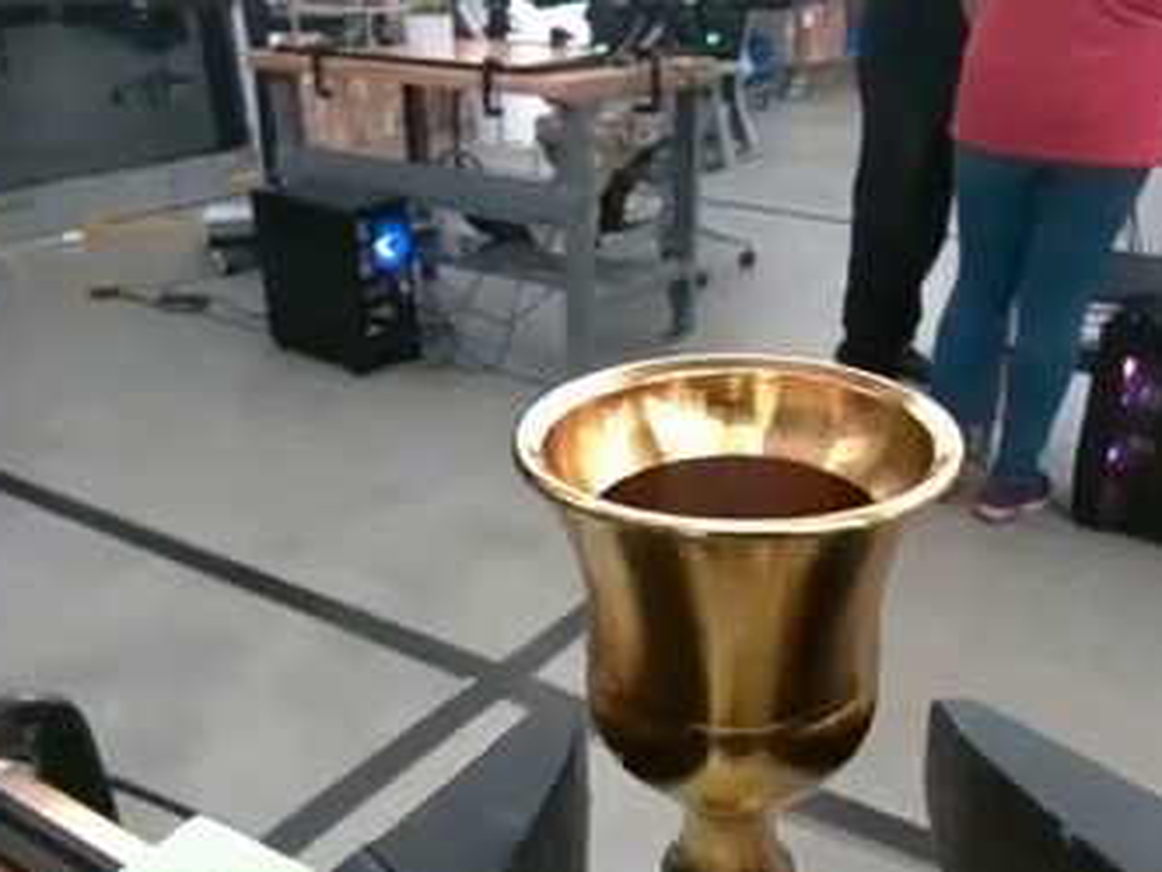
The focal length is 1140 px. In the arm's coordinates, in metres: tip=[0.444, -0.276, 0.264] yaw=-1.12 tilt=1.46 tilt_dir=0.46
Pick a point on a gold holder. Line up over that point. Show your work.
Gold holder: pixel (736, 611)
Spot straight below the gripper: (783, 760)
Error right in the image ≈ -0.006 m
Error up in the image ≈ -0.018 m (as if seen from straight overhead; perspective puts the point's pixel above the landing spot)
Image right, in the arm's axes = (cos(yaw), sin(yaw)) = (cos(-1.12), sin(-1.12)) = (0.436, -0.900)
Image up, in the arm's axes = (-sin(yaw), cos(yaw)) = (0.900, 0.436)
Move = error right · image right + error up · image up = -0.006 · (0.436, -0.900) + (-0.018) · (0.900, 0.436) = (-0.019, -0.002) m
Target = tip + move = (0.444, -0.276) + (-0.019, -0.002) = (0.425, -0.278) m
Length of the move = √((-0.019)² + (-0.002)²) = 0.019 m
Lined up before moving (within 0.02 m)? 0.019 < 0.02, so yes
